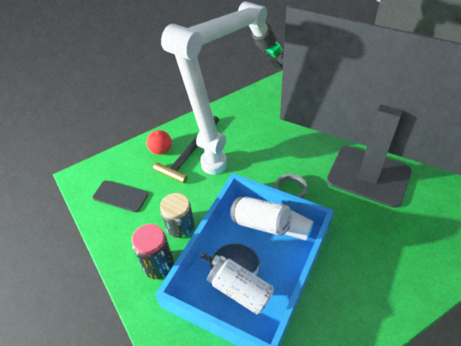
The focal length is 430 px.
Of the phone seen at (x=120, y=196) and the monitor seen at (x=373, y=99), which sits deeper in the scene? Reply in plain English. Comparing the phone seen at (x=120, y=196) with the monitor seen at (x=373, y=99), the object at greater depth is the phone.
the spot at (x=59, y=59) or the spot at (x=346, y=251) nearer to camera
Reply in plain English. Between the spot at (x=59, y=59) and the spot at (x=346, y=251), the one closer to the camera is the spot at (x=346, y=251).
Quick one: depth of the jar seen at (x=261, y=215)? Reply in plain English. The estimated depth of the jar seen at (x=261, y=215) from the camera is 1.05 m.
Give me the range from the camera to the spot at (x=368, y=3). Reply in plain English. Looking through the camera, the spot at (x=368, y=3) is about 3.22 m away.
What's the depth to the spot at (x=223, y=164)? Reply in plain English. The camera sees the spot at (x=223, y=164) at a depth of 1.29 m.
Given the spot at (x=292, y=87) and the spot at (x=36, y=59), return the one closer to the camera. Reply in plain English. Of the spot at (x=292, y=87) and the spot at (x=36, y=59), the one in front from the camera's view is the spot at (x=292, y=87).
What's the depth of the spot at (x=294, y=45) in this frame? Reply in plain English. Looking through the camera, the spot at (x=294, y=45) is about 1.06 m away.
